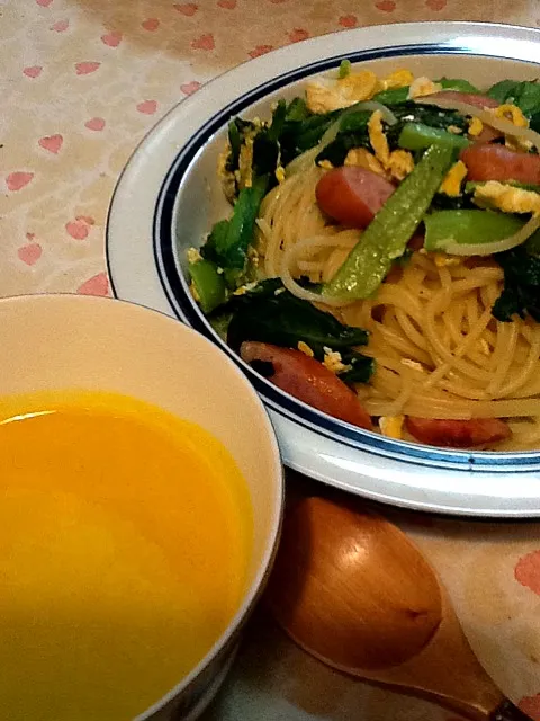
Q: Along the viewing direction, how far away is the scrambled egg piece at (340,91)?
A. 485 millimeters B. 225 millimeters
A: A. 485 millimeters
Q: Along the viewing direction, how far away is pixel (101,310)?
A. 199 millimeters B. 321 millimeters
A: B. 321 millimeters
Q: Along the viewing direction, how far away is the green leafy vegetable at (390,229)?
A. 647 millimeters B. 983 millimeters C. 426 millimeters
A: C. 426 millimeters
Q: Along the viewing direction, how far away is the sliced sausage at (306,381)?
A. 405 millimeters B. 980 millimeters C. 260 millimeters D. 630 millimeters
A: A. 405 millimeters
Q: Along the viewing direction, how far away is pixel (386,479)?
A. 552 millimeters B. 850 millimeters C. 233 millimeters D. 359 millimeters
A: D. 359 millimeters
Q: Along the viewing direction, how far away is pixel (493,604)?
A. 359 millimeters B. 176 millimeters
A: A. 359 millimeters
